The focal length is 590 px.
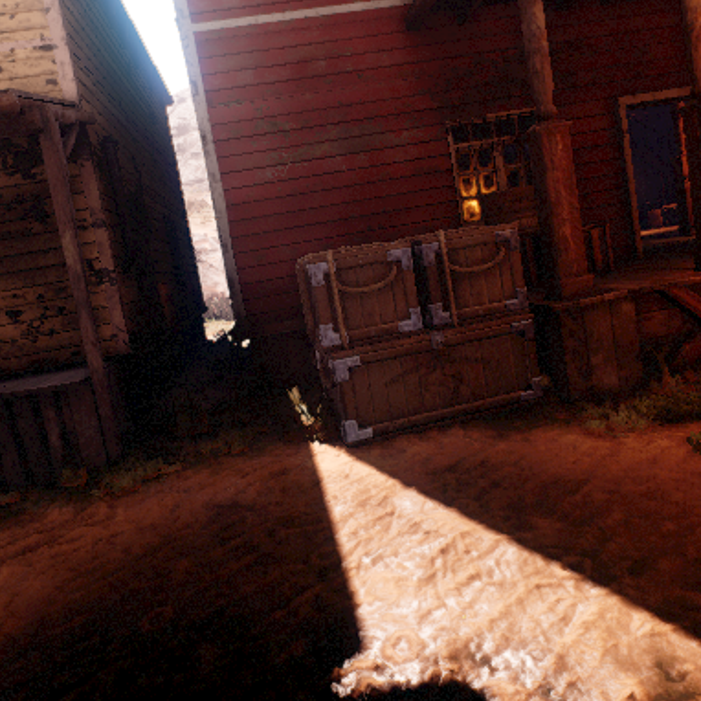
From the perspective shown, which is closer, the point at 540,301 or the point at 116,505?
the point at 116,505

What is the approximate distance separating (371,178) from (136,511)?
206 inches

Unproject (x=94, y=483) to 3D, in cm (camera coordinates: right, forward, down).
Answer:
(-250, 572, 128)

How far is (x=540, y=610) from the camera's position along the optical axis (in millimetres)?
2805

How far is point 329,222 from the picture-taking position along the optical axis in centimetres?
797

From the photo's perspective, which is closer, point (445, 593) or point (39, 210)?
point (445, 593)

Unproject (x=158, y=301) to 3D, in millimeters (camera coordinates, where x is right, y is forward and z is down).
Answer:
(-3439, 10327, -888)

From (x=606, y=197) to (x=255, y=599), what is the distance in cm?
761

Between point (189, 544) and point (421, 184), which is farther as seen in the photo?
point (421, 184)

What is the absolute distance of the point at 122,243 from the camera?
829 cm

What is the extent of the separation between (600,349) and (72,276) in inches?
205

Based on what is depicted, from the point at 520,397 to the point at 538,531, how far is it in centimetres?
250

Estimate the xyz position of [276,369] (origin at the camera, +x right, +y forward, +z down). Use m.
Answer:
(-1.06, 8.24, 0.25)

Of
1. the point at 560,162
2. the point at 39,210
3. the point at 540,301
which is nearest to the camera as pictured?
the point at 560,162

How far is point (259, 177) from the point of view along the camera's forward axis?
25.4ft

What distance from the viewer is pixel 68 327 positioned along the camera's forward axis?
753 centimetres

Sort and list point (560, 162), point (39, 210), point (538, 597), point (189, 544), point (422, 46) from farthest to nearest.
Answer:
point (422, 46) → point (39, 210) → point (560, 162) → point (189, 544) → point (538, 597)

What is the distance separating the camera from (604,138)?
839 cm

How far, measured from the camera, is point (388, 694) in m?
2.45

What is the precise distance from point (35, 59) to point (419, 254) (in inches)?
218

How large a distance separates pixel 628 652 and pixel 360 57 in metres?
7.46

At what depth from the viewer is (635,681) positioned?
231cm

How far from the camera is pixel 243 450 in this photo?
6003 mm
